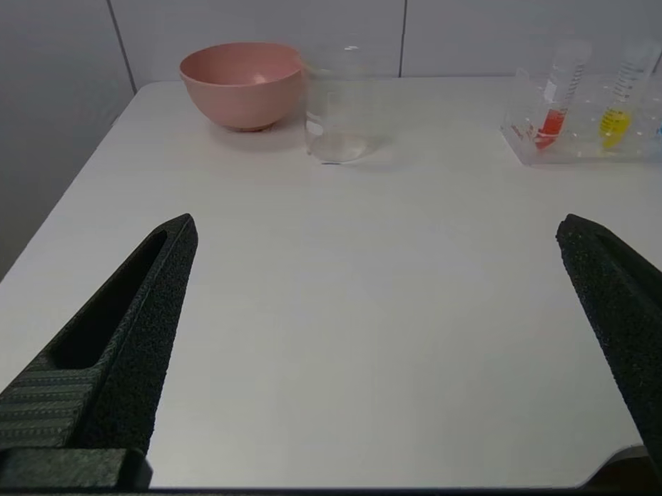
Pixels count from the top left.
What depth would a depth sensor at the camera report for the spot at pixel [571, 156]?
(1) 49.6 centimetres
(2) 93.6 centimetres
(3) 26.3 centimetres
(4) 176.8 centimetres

(1) 49.6 centimetres

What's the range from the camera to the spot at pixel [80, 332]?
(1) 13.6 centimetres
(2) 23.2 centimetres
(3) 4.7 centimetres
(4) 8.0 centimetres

(4) 8.0 centimetres

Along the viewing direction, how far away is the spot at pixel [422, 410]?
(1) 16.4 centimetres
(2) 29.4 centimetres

(2) 29.4 centimetres

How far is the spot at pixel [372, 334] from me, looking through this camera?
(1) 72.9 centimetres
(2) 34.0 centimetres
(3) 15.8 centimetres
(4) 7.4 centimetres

(2) 34.0 centimetres

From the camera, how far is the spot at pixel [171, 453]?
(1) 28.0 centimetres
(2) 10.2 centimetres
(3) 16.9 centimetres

(1) 28.0 centimetres

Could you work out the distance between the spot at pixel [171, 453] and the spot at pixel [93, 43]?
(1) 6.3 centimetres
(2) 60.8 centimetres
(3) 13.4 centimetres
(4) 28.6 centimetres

(2) 60.8 centimetres

